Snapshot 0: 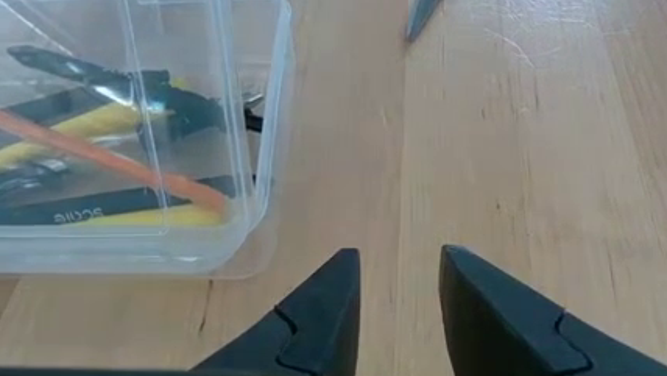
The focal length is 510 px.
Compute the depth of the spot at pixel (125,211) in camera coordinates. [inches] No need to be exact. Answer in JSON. {"estimate_in": 8}
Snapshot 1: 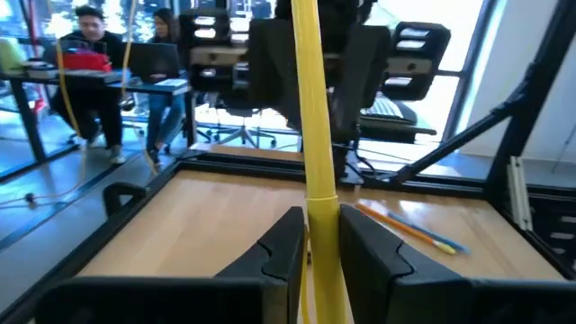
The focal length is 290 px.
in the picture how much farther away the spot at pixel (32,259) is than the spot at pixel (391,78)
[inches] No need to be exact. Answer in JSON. {"estimate_in": 48}
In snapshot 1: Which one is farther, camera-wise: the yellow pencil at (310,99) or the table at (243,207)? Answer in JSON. {"estimate": "table"}
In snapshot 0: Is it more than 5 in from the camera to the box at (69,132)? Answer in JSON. {"estimate": true}
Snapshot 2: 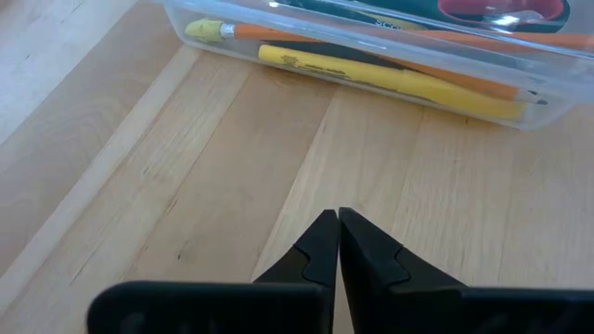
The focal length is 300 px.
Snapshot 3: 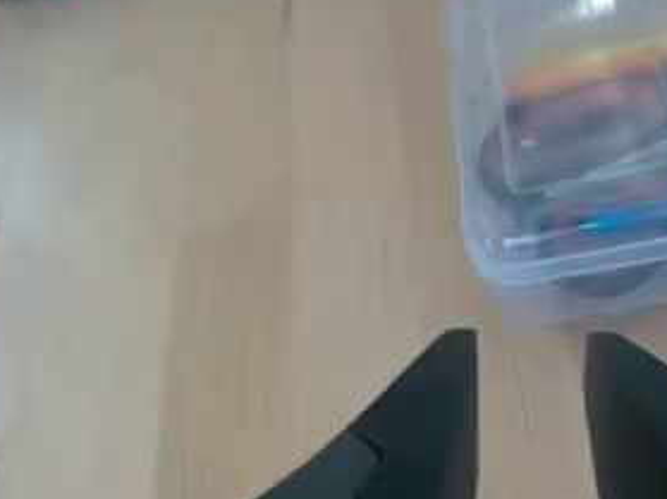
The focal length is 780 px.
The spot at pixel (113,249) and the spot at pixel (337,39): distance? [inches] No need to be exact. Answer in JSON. {"estimate_in": 5}
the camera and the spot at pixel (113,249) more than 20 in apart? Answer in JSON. {"estimate": false}
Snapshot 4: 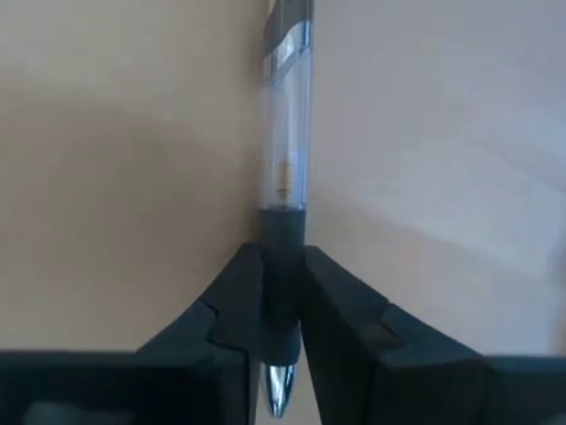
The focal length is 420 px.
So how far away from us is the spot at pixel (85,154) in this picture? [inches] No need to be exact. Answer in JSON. {"estimate_in": 4}
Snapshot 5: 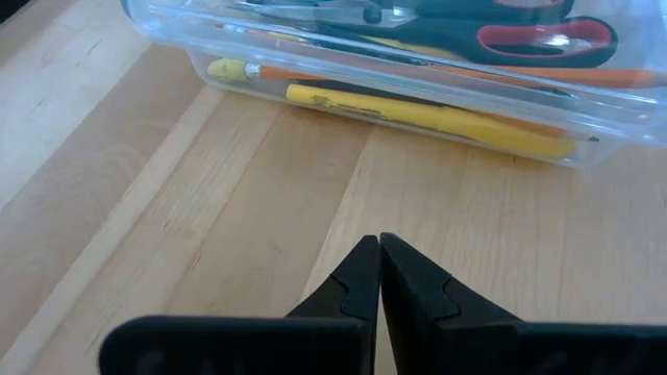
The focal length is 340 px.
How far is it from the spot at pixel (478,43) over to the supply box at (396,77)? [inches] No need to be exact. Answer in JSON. {"estimate_in": 2}
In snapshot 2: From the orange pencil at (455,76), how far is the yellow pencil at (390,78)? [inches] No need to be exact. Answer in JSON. {"estimate_in": 1}
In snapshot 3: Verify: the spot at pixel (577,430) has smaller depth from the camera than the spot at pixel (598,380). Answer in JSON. {"estimate": false}
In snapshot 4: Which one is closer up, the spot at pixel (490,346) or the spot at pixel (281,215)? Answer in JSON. {"estimate": "spot at pixel (281,215)"}
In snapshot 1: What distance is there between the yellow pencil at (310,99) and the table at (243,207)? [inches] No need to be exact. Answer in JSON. {"estimate_in": 18}
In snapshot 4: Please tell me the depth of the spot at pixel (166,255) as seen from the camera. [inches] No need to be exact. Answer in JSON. {"estimate_in": 4}
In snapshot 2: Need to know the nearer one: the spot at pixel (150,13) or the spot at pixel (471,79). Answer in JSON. {"estimate": "spot at pixel (471,79)"}
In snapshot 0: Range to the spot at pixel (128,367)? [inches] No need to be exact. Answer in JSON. {"estimate_in": 6}
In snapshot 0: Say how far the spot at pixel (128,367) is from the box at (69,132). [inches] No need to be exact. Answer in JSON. {"estimate_in": 4}
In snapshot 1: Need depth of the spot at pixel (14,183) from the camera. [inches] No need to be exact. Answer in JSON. {"estimate_in": 79}
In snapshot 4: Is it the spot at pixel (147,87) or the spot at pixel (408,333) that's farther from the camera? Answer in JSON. {"estimate": "spot at pixel (147,87)"}
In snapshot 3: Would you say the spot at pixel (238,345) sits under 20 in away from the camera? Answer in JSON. {"estimate": true}
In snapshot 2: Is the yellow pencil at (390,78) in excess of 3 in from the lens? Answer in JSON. {"estimate": true}
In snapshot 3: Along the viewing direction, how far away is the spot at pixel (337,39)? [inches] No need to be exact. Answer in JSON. {"estimate_in": 14}
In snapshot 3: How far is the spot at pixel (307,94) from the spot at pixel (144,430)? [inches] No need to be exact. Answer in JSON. {"estimate_in": 6}
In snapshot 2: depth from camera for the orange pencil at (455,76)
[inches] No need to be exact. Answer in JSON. {"estimate_in": 5}
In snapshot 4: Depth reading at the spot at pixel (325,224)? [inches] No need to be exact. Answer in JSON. {"estimate_in": 4}
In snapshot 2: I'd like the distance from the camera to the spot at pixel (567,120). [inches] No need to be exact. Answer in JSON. {"estimate_in": 6}
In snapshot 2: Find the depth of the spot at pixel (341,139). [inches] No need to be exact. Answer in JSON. {"estimate_in": 6}
